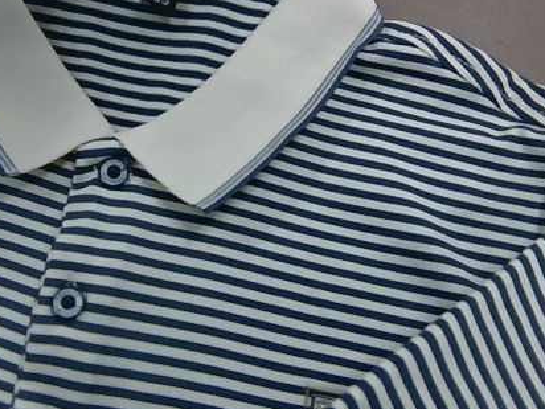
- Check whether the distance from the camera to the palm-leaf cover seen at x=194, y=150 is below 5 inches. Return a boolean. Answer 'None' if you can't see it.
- None
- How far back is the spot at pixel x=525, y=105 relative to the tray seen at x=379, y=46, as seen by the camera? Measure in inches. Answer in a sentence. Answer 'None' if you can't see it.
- None
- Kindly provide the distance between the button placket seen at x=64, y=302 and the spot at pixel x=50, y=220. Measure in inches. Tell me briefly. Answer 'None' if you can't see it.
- 1.2 inches
